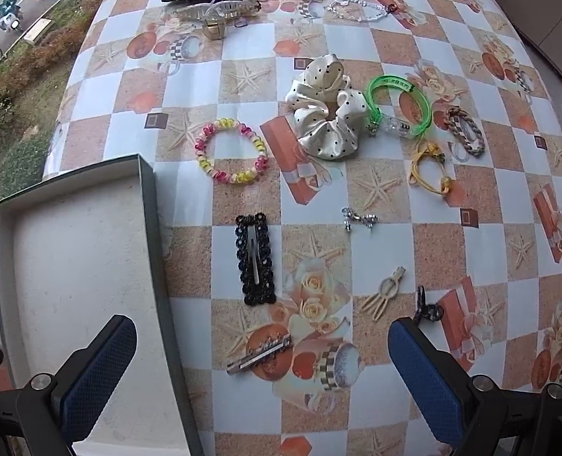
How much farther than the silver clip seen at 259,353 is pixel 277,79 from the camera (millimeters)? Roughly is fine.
59mm
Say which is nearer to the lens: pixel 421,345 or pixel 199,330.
Pixel 421,345
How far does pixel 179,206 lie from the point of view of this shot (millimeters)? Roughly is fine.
273mm
